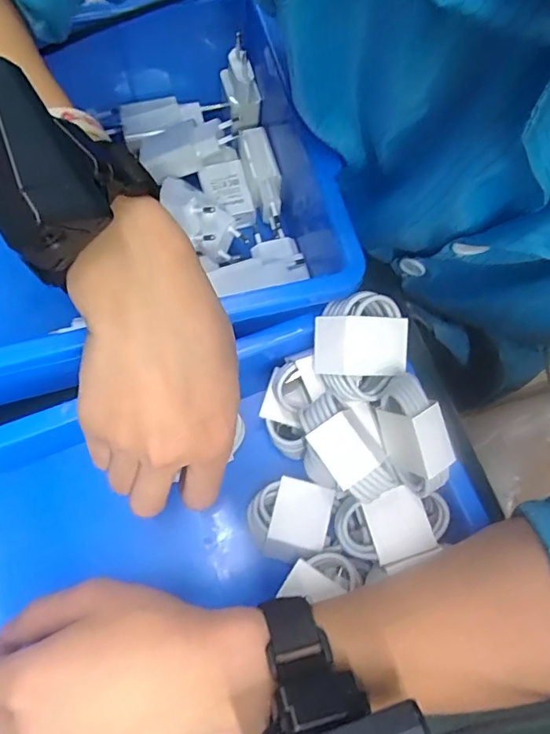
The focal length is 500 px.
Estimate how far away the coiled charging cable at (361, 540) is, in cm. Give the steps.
Edges: (333, 527), (449, 526)
Real size ≈ 6.9 cm
Size in pixels = √((449 - 333)² + (527 - 526)²) = 116 px
Depth = focal length × real size / size in pixels = 500 × 6.9 / 116 = 29.7 cm
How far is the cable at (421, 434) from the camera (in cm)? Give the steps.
Edges: (392, 377), (431, 493)
Real size ≈ 7.0 cm
Size in pixels = √((431 - 392)² + (493 - 377)²) = 122 px
Depth = focal length × real size / size in pixels = 500 × 7.0 / 122 = 28.7 cm
